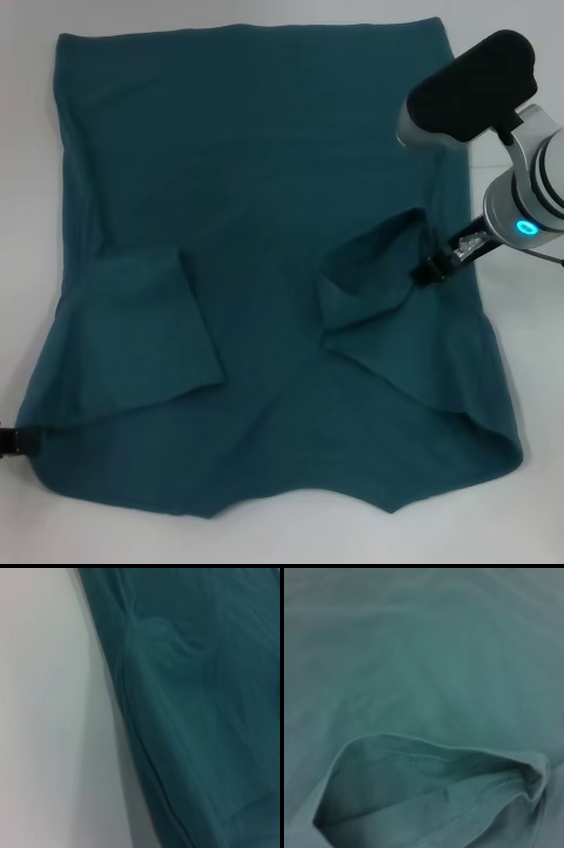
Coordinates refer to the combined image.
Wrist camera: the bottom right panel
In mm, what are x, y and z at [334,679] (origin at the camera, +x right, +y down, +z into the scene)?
(-71, -23, 281)

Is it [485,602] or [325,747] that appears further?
[485,602]

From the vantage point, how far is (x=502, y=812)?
9.90 inches

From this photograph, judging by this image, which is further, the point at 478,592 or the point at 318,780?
the point at 478,592

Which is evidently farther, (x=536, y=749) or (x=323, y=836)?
(x=536, y=749)

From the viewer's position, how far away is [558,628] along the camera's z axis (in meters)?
0.355

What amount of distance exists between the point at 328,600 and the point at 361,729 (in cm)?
13.0

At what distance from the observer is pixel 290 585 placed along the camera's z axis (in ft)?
1.047

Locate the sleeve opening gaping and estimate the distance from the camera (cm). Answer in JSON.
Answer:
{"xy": [428, 796], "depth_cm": 24.8}

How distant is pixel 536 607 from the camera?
0.363 meters

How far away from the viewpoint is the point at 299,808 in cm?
23.0

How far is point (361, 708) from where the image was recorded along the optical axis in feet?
0.898

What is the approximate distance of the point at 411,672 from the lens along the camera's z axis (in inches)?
11.76

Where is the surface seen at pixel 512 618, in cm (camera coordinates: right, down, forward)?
(8.6, -8.7, 34.9)

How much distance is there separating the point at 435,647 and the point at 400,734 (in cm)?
9.5

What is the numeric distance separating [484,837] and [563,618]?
0.237 metres

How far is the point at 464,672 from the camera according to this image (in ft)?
1.012

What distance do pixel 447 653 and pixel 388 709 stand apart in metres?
0.079
